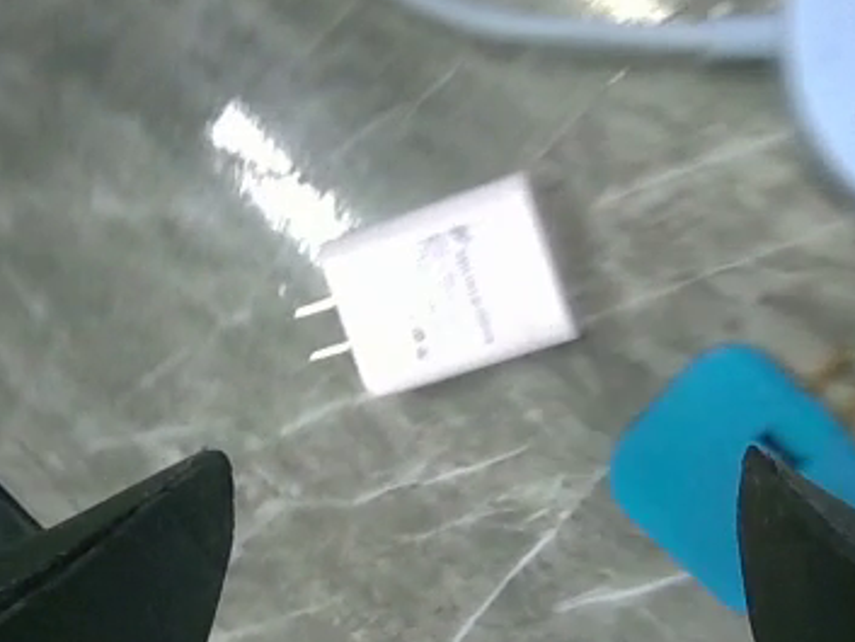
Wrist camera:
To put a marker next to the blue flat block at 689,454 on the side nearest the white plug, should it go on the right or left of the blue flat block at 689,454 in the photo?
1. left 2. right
1
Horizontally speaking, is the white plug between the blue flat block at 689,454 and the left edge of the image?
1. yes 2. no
1
